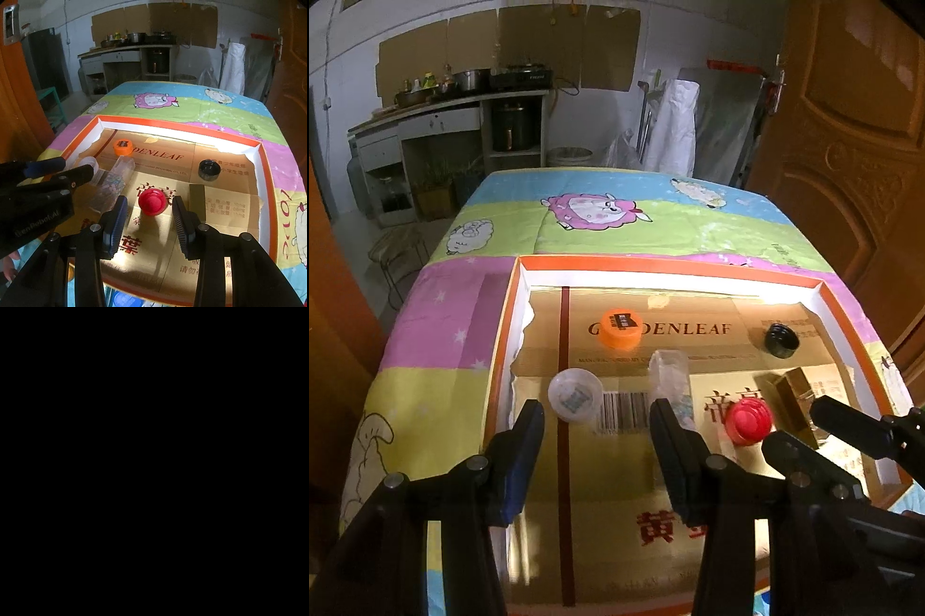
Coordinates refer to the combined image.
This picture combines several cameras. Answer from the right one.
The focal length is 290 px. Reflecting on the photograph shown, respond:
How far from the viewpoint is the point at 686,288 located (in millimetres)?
248

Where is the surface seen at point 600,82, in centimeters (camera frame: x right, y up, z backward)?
(-7.4, 150.4, -149.4)

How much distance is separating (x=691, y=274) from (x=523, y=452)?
196mm

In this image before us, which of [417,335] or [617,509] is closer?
[617,509]

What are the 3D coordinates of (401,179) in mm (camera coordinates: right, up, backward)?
(-1296, 829, -1299)

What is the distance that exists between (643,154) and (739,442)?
1.587m

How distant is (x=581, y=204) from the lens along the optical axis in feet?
1.172

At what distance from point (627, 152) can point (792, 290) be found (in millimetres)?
1145

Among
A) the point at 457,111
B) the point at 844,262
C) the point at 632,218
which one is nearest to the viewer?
the point at 632,218

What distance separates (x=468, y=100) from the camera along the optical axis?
104.2cm

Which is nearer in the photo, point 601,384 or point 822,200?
point 601,384

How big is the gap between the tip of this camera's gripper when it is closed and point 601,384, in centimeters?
4.7

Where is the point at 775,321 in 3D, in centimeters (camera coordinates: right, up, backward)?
(14.7, -1.0, -24.2)

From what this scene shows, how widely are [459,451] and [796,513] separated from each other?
163 millimetres

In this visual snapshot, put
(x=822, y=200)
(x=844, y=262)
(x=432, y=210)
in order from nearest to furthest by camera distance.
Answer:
(x=844, y=262)
(x=822, y=200)
(x=432, y=210)

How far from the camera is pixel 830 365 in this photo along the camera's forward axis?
0.683 ft

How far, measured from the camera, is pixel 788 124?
70.4 centimetres

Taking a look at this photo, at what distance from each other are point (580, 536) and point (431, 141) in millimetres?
1860

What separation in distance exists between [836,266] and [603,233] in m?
0.653

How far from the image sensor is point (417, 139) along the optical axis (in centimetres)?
116.1

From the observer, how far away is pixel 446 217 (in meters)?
1.507

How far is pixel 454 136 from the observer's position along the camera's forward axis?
123.3cm

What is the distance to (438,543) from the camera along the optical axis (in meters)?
0.092

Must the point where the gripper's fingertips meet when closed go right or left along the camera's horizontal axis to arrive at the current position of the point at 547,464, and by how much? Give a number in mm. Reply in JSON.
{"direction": "left", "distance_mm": 28}

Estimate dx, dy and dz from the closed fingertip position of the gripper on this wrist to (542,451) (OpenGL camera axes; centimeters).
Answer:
(-3.1, -3.3, -1.4)

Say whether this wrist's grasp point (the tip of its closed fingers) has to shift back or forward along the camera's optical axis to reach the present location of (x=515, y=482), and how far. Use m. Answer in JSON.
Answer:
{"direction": "back", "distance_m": 0.057}

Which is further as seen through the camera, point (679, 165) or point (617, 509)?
point (679, 165)
